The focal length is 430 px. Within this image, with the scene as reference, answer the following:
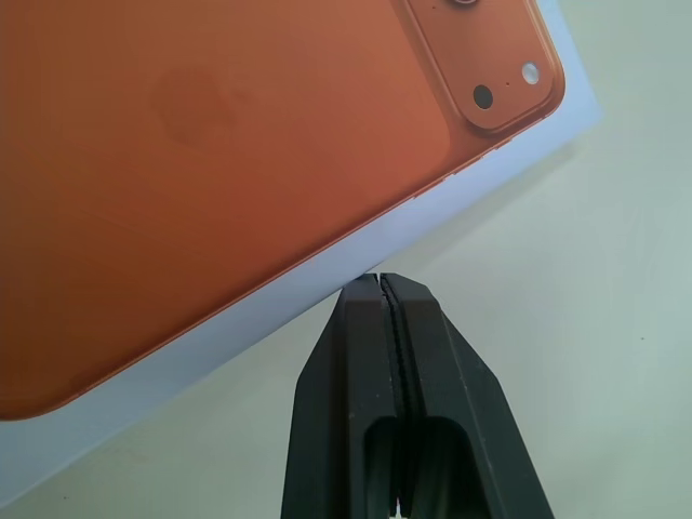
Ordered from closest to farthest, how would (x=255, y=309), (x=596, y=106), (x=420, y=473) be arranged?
(x=420, y=473) < (x=255, y=309) < (x=596, y=106)

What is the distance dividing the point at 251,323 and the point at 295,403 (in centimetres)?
2.7

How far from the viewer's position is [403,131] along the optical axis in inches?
4.08

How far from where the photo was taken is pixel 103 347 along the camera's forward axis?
0.086 metres

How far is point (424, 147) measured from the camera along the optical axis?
10.5cm

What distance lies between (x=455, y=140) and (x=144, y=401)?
0.092 metres

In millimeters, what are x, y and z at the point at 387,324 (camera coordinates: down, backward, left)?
(12, -78, -9)

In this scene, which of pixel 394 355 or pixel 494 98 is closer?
pixel 394 355

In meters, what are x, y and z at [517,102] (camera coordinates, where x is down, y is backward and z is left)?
(-0.041, -0.111, -0.046)

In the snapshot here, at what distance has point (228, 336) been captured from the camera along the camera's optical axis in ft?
0.285

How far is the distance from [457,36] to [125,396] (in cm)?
11.2

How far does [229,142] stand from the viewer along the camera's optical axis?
3.59 inches

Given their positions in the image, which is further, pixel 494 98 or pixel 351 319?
pixel 494 98

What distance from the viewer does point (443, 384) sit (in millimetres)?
63

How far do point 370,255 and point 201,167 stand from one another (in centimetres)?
4.1

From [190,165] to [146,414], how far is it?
52 mm

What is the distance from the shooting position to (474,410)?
0.061 metres

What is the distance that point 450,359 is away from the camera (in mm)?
67

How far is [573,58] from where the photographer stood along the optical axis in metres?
0.119

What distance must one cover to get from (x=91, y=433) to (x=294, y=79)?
8.4 centimetres

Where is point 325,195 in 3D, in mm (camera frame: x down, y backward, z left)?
(-15, -98, 3)

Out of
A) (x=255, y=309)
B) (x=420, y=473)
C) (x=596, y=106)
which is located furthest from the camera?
(x=596, y=106)

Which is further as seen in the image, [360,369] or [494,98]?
[494,98]
